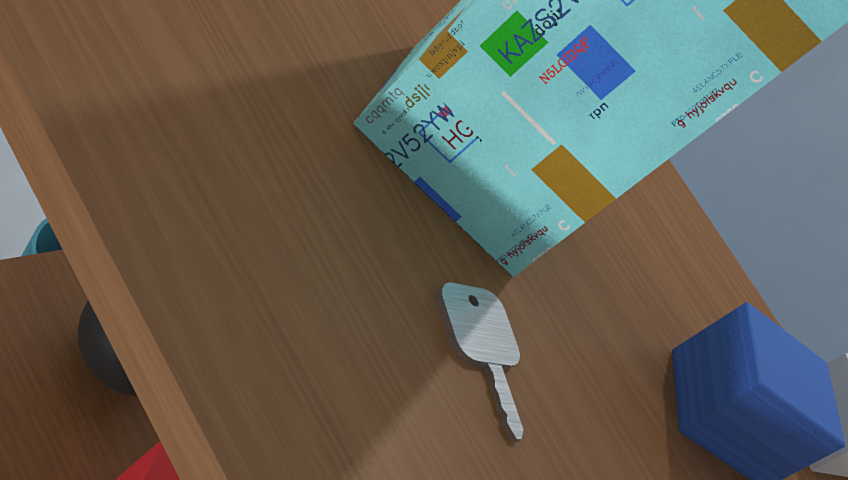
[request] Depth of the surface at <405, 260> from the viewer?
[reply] 33.8 cm
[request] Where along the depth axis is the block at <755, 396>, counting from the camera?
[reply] 36.9 cm
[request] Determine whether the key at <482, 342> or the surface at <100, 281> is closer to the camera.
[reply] The surface at <100, 281>
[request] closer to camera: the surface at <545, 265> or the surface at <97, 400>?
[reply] The surface at <545, 265>
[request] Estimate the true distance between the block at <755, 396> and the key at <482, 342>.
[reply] 9.7 cm
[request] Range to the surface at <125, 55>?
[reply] 30.7 cm
